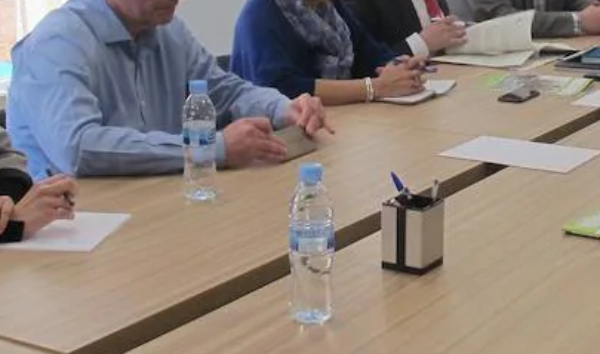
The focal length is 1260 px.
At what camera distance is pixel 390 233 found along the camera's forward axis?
83.0 inches

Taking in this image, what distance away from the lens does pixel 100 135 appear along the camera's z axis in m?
2.74

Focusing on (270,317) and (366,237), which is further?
(366,237)

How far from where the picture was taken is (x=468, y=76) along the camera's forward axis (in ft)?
13.0

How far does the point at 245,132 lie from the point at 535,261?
2.90 ft

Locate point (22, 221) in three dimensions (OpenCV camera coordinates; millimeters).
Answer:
(-488, 77, 2311)

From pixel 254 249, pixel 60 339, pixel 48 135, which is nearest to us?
pixel 60 339

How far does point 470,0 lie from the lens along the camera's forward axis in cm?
486

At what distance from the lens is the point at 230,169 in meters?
2.84

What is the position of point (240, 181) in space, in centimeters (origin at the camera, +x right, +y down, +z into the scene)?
(-13, 1, 274)

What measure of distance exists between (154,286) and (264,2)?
161 cm

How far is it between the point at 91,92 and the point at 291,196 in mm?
556

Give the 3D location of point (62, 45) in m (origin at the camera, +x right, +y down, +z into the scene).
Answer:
(-0.52, -0.29, 2.84)

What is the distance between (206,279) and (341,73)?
1739mm

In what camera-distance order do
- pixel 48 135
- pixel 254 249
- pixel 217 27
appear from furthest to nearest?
pixel 217 27, pixel 48 135, pixel 254 249

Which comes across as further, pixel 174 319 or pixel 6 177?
pixel 6 177

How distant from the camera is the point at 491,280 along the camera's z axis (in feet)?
6.75

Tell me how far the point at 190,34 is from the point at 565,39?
1.95 m

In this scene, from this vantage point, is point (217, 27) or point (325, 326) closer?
point (325, 326)

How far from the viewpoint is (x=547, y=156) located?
2.87 m

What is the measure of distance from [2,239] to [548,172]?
45.8 inches

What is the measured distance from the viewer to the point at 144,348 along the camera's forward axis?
1811mm

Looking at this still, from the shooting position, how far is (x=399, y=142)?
10.0 feet
